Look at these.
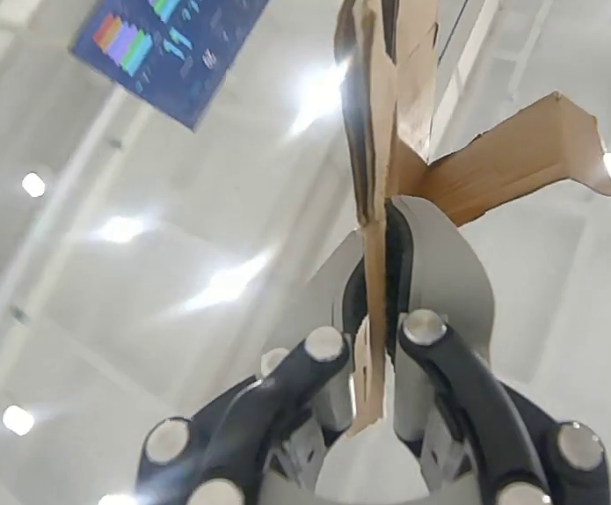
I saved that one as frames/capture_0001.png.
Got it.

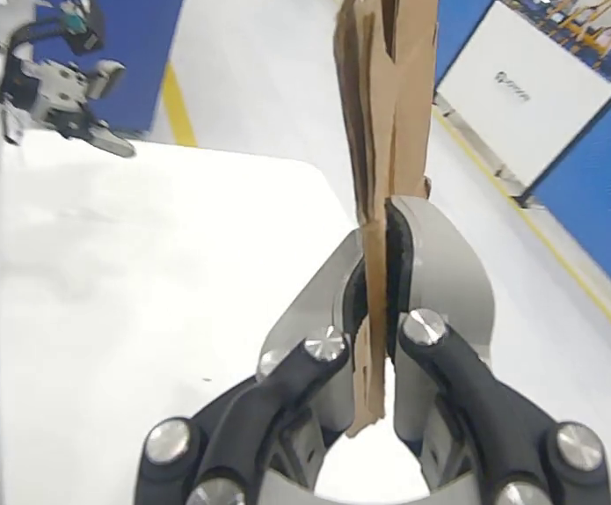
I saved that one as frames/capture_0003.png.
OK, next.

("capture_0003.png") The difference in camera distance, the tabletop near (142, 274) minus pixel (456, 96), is -3.06 m.
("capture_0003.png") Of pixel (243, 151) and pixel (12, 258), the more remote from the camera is pixel (243, 151).
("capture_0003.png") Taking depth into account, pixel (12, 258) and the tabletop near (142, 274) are 0.16 m apart.
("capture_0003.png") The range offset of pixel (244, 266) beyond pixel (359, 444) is 0.13 m.
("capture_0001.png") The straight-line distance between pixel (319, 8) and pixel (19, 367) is 4.58 m.
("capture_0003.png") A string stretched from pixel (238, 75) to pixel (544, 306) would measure 2.47 m.
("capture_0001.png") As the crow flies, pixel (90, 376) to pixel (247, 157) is 2.47 m.
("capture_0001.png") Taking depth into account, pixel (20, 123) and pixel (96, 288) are 1.70 m apart.
